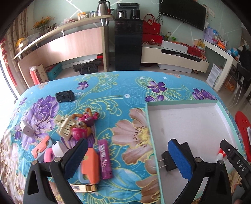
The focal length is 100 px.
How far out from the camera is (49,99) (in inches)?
10.30

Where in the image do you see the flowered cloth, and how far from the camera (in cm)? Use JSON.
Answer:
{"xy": [125, 97], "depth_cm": 26.7}

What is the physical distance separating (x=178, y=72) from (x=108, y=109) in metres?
1.508

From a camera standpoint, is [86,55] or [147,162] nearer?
[147,162]

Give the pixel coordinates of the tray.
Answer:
[151, 125]

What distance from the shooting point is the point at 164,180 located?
13.4cm

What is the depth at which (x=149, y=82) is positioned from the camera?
0.310 meters

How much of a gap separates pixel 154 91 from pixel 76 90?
0.250 meters

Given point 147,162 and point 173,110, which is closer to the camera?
point 147,162

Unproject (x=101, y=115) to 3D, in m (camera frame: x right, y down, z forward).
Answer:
(-0.064, 0.012, 0.232)

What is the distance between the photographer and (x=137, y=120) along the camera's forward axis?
0.223 m

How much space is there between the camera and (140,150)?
17.8 cm

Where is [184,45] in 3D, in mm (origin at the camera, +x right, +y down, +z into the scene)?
(933, -1067, 1085)

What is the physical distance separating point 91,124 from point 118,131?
2.56 inches

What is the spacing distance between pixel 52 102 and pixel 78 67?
999 millimetres

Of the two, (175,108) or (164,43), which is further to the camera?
(164,43)

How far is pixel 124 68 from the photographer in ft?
3.862

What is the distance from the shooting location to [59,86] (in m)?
0.304

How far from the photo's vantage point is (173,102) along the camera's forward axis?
0.228 metres
